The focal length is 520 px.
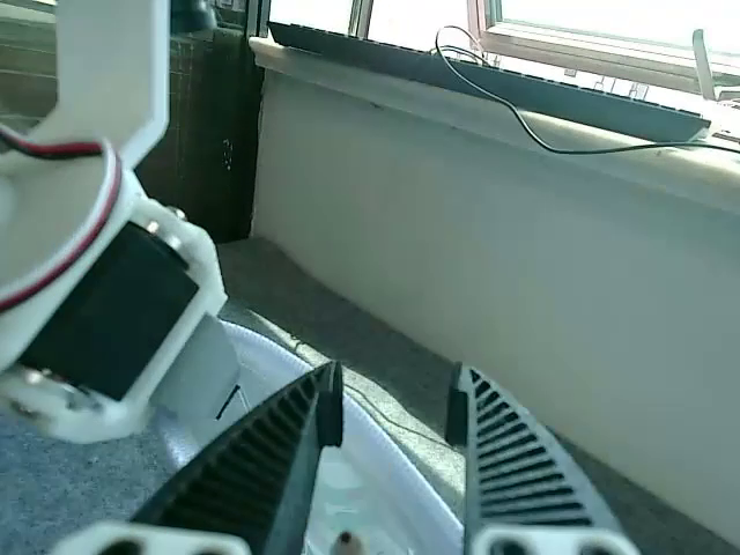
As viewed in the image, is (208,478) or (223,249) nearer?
(208,478)

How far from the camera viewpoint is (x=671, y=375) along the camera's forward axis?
41.6 cm

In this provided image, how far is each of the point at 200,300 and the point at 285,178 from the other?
2.021 ft

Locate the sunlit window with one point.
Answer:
(602, 22)

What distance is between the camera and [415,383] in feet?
1.736

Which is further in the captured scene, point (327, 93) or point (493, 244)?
point (327, 93)

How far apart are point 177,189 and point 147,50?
0.645 metres

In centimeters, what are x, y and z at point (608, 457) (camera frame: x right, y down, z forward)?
(20.2, 16.1, 46.9)

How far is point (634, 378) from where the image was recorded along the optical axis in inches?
17.24

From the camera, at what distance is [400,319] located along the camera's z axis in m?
0.617

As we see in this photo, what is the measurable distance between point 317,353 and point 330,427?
0.435 meters

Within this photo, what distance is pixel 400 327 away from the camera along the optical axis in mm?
619

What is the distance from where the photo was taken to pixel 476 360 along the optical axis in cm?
55.1

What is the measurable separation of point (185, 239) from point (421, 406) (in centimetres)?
40.7

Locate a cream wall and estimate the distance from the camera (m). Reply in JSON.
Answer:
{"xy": [461, 265], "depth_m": 0.538}

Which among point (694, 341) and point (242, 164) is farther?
point (242, 164)

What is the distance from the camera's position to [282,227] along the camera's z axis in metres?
0.748

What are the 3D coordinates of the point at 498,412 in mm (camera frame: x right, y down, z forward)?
(24, 28, 108)

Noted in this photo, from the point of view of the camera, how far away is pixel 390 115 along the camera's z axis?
1.811 feet
